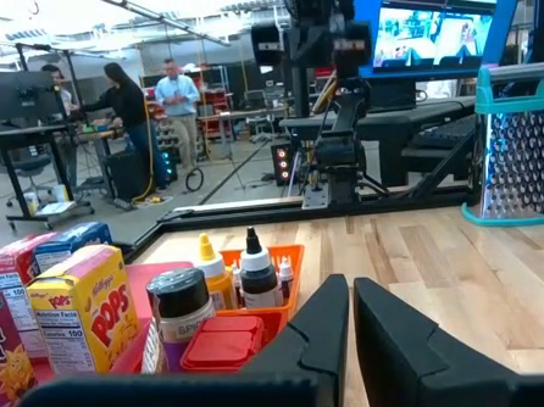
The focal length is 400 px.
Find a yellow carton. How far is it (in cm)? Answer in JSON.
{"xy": [78, 293], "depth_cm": 30.0}
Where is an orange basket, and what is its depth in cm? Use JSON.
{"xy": [292, 251], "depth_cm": 48.7}
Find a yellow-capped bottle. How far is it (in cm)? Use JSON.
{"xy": [218, 274], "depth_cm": 37.1}
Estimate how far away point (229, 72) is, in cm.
438.0
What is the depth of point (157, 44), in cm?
418.0
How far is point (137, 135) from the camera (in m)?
3.776
